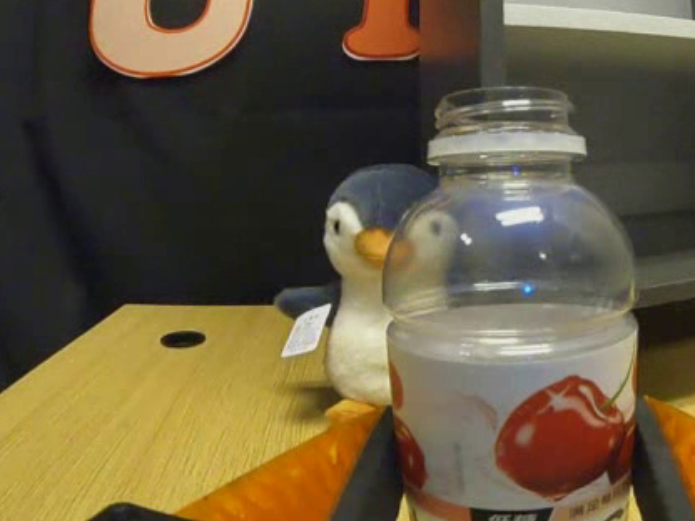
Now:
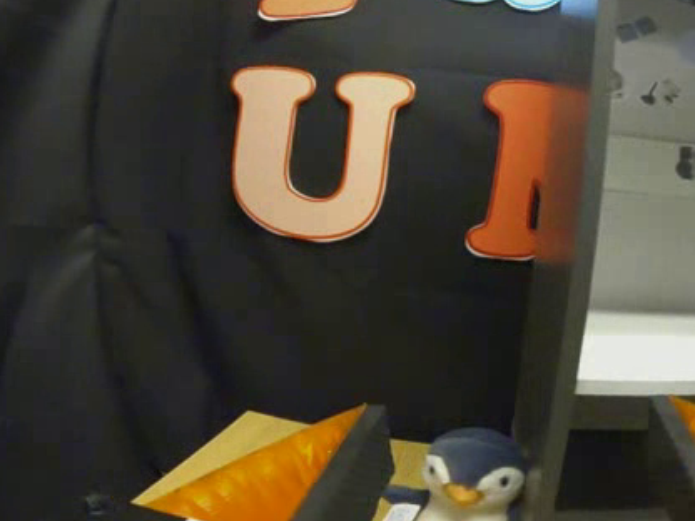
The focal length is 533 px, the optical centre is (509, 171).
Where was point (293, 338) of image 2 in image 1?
[163, 198]
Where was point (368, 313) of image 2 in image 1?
[242, 149]
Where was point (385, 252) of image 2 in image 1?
[254, 79]
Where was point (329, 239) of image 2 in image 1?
[196, 69]
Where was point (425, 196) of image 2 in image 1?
[294, 8]
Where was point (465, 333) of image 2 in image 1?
[351, 154]
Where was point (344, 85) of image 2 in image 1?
out of view
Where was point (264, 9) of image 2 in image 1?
out of view
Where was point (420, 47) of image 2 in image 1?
out of view
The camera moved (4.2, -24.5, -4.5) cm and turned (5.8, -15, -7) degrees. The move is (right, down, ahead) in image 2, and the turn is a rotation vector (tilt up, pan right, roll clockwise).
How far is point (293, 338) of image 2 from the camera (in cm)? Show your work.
In image 1: (163, 198)
Lens distortion: too large to triangulate
Depth by eye ≈ 78.2 cm
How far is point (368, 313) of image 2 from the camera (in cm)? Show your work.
In image 1: (242, 149)
Lens distortion: too large to triangulate
Depth by eye ≈ 77.6 cm
